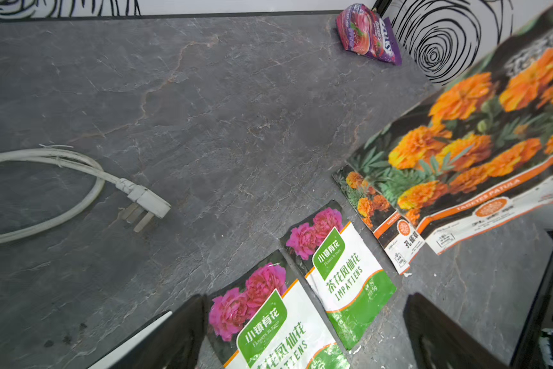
What distance along the pointing axis separates the jaws from the leafy packet @ (349, 281)?
A: 13 centimeters B: 7 centimeters C: 27 centimeters
Answer: A
How far left or right should I steer the arm to line up with the leafy packet @ (349, 281)?
A: 6 centimeters to the right B: 6 centimeters to the left
Answer: A
